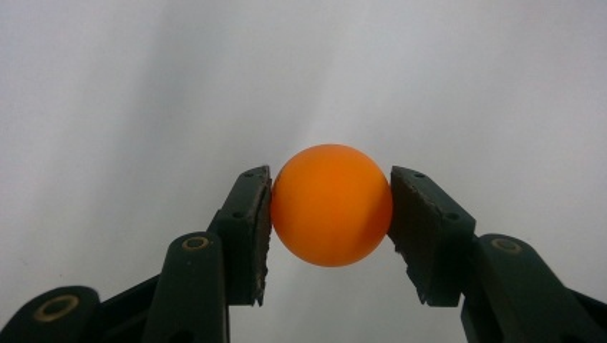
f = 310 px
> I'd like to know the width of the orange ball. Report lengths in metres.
0.034
